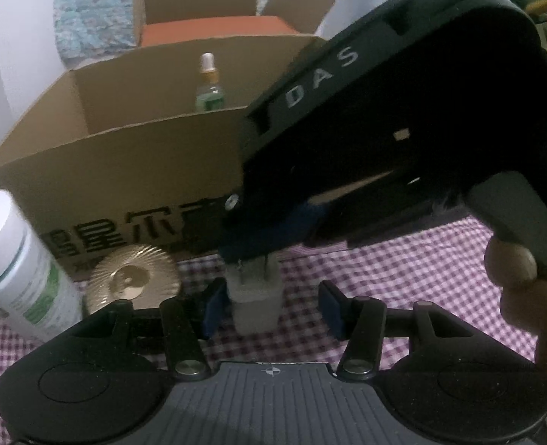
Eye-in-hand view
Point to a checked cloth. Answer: column 406, row 272
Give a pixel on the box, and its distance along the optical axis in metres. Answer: column 122, row 181, 0.131m
